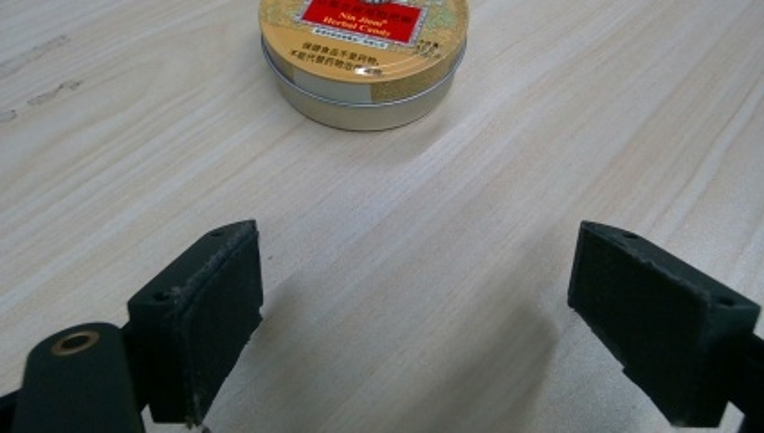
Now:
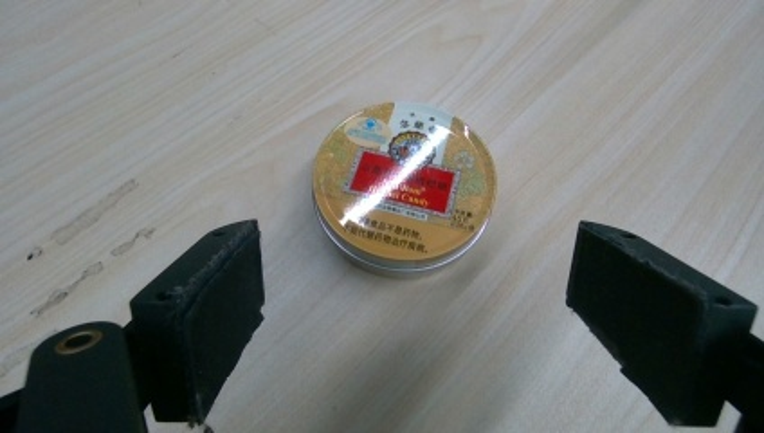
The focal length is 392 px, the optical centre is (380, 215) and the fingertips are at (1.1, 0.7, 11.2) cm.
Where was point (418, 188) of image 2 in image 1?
[379, 21]
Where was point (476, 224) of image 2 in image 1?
[443, 53]
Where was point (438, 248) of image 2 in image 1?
[398, 73]
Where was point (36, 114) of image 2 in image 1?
out of view
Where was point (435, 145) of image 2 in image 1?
out of view
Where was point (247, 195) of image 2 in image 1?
[193, 53]
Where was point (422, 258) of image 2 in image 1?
[378, 82]
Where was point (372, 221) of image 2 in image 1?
[323, 47]
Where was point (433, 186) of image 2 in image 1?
[396, 20]
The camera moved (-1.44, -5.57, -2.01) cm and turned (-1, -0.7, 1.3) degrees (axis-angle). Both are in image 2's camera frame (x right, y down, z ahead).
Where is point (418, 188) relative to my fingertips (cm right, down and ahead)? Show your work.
Match in image 1: (379, 21)
Lens distortion: small
Without the rotation = (379, 21) rotated by (1, 0.7, -1.3) degrees = (379, 12)
Disparity in y = 12 - 188 = -176 px
Pixels from centre = 12 - 215 = -203 px
Depth = (focal length · move down - pixels from centre · move ahead) / disparity = (392 · (-5.57) - (-203) · (-2.01)) / (-176) = (-2183.44 - 408.03) / (-176) = -2591.47 / (-176) = 14.7 cm
Right of the camera = (x - centre x) · depth / focal length = (418 - 380) · 14.7 / 392 = 1.4 cm
Down from the camera = (y - centre y) · depth / focal length = (188 - 215) · 14.7 / 392 = -1.0 cm
From the fingertips = (right, down, depth) - fingertips = (1.4, -1.0, 14.7) - (1.1, 0.7, 11.2) = (0.3, -1.7, 3.5) cm
If I closed now, would that point be between the fingertips? no
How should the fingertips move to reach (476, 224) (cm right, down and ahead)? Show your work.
Match in image 1: (443, 53)
Lens distortion: small
Without the rotation = (443, 53) rotated by (1, 0.7, -1.3) degrees = (445, 43)
Disparity in y = 43 - 224 = -181 px
Pixels from centre = 43 - 215 = -172 px
Depth = (focal length · move down - pixels from centre · move ahead) / disparity = (392 · (-5.57) - (-172) · (-2.01)) / (-181) = (-2183.44 - 345.72) / (-181) = -2529.16 / (-181) = 14.0 cm
Right of the camera = (x - centre x) · depth / focal length = (476 - 380) · 14.0 / 392 = 3.4 cm
Down from the camera = (y - centre y) · depth / focal length = (224 - 215) · 14.0 / 392 = 0.3 cm
From the fingertips = (right, down, depth) - fingertips = (3.4, 0.3, 14.0) - (1.1, 0.7, 11.2) = (2.3, -0.4, 2.8) cm
If I closed now, would that point be between the fingertips? no
